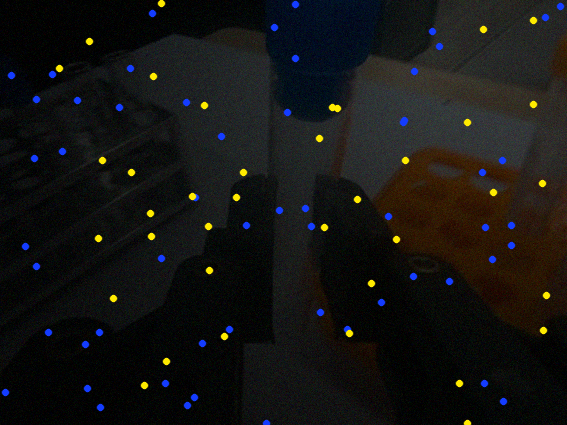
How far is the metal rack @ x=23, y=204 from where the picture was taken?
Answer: 0.185 metres
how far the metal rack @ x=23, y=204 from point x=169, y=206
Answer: 0.091 metres
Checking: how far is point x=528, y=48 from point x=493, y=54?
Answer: 0.183 metres
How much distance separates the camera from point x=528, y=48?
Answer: 1.950 metres
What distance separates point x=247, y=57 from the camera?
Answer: 0.465 metres
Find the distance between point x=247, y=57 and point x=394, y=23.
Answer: 1.294 metres
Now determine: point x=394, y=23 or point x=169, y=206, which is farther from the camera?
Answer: point x=394, y=23
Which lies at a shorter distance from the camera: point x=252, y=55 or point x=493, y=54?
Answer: point x=252, y=55
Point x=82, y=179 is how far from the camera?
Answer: 0.218 metres
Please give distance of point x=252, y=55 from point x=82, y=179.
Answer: 0.315 metres
